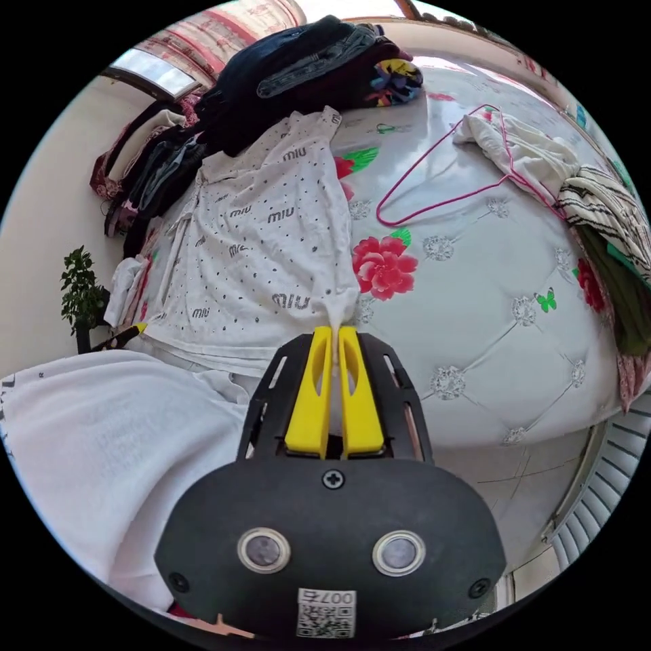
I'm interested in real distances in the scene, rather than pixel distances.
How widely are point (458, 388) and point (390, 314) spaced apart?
0.401 feet

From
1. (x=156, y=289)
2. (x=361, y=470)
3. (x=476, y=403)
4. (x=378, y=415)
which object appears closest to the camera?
(x=361, y=470)

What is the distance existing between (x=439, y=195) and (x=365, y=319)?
9.10 inches

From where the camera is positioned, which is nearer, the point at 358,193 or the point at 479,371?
the point at 479,371

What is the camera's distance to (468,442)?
172 millimetres

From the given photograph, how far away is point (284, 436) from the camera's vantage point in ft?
0.204

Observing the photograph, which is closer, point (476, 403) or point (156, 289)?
point (476, 403)

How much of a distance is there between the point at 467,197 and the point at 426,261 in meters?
0.146

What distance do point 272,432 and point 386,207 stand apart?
314 mm

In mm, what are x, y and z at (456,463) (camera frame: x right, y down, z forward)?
(164, 166, 174)

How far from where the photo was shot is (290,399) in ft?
0.246

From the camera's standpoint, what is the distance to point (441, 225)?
21.5 cm

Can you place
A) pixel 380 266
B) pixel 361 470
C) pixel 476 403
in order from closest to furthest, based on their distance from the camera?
pixel 361 470
pixel 476 403
pixel 380 266

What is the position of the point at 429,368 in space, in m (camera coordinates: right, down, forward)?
(0.122, 0.043, 0.204)

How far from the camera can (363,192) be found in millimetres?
264

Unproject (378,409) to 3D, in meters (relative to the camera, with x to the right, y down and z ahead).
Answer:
(0.020, 0.031, 0.070)

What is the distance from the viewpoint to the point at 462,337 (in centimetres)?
19.4

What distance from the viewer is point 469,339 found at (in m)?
0.190

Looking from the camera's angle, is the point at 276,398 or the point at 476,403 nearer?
the point at 276,398

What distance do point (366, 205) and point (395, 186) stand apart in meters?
0.059

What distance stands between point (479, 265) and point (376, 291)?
14.7cm

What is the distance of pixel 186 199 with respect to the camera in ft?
1.929

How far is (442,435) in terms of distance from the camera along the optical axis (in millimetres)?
187
